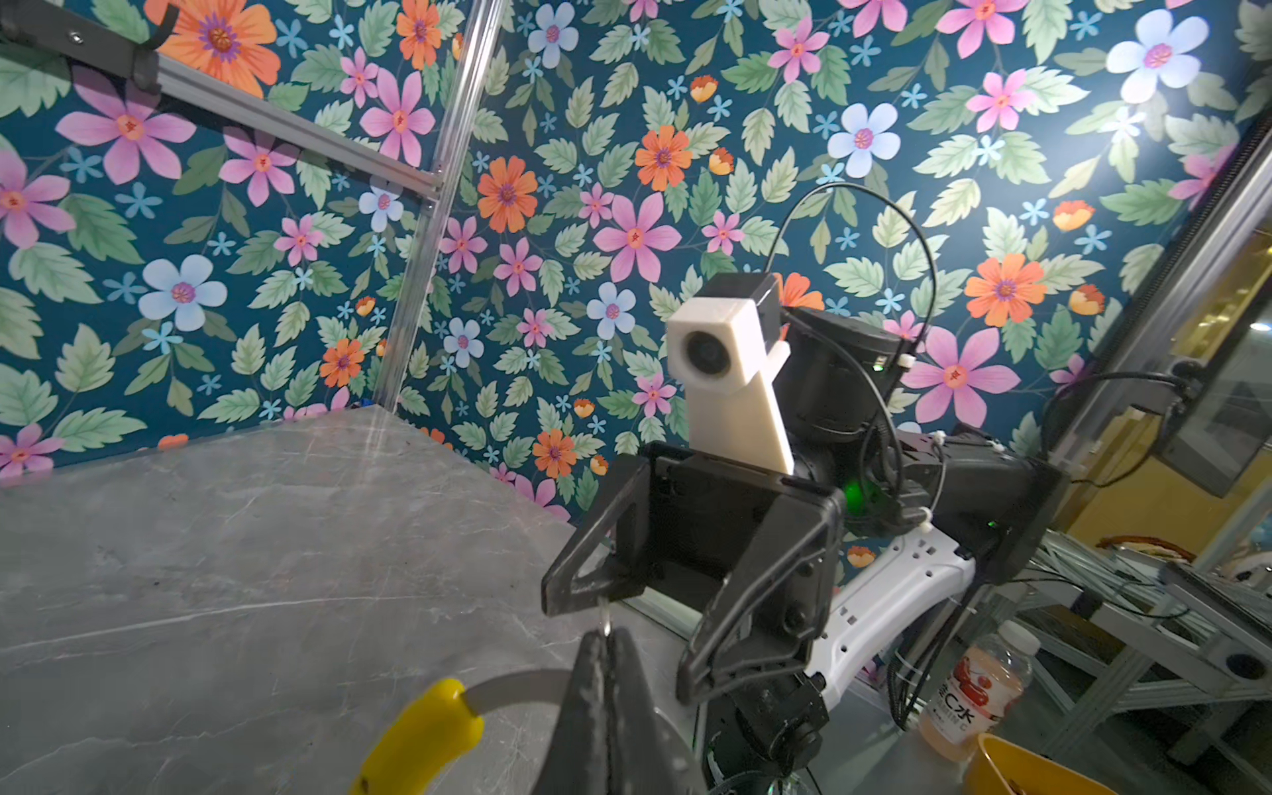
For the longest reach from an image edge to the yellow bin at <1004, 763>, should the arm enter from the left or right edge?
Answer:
left
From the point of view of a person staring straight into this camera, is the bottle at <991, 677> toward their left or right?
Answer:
left
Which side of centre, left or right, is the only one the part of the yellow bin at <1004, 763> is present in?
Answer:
right
